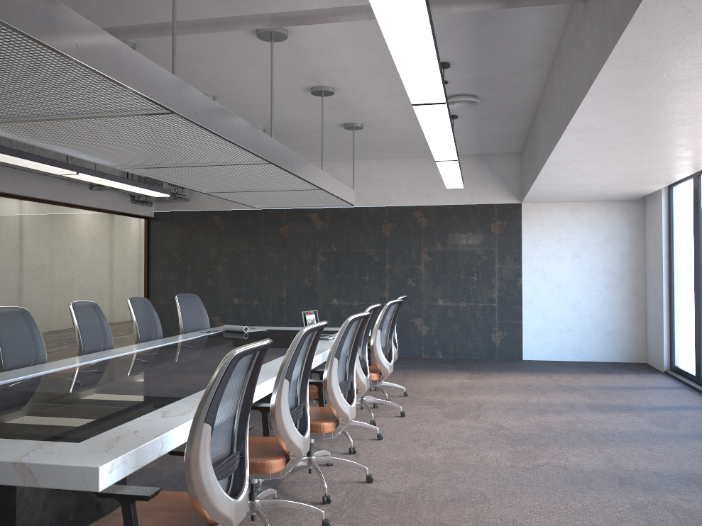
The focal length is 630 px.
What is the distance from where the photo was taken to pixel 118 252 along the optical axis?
10590 mm

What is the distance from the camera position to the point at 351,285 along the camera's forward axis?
10.7m

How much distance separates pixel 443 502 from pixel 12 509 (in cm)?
238

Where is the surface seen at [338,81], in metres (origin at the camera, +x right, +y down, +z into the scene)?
(-0.12, -1.83, 6.35)

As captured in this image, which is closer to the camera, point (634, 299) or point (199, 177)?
point (199, 177)

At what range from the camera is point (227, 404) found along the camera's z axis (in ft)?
8.43

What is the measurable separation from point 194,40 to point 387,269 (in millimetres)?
6075

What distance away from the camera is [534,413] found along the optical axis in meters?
6.32

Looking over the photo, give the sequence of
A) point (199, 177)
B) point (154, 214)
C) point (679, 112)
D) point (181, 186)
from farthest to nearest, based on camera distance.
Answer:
point (154, 214)
point (181, 186)
point (199, 177)
point (679, 112)

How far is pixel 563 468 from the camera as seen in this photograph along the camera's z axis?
457cm

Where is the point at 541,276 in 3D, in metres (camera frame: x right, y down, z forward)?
(3.07, 0.22, 10.11)

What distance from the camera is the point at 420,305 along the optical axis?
10499 millimetres

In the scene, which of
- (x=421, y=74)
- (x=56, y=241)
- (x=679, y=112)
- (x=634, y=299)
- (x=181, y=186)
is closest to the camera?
(x=421, y=74)

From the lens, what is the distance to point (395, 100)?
703 cm

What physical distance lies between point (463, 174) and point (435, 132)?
5.92 m

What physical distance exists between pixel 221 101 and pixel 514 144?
180 inches

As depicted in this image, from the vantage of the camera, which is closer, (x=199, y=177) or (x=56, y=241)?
(x=199, y=177)

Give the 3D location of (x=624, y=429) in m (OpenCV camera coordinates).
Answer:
(2.47, 1.50, 5.66)

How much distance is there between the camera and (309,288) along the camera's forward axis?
10890 mm

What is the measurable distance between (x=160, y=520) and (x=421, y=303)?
8.25m

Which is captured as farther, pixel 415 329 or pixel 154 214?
pixel 154 214

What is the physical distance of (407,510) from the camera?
12.4 ft

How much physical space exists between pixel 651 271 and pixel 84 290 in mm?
8620
